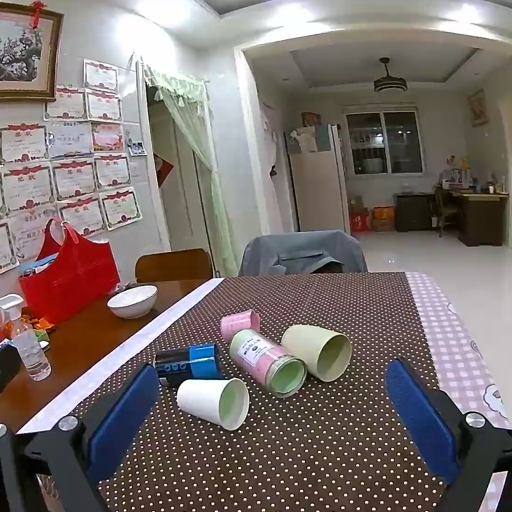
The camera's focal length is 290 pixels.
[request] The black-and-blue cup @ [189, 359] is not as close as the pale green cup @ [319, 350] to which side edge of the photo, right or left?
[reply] right
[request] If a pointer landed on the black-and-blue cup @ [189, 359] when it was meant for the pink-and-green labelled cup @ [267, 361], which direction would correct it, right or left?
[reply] right
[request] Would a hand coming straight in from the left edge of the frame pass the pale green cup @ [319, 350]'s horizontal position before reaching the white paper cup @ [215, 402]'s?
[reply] no
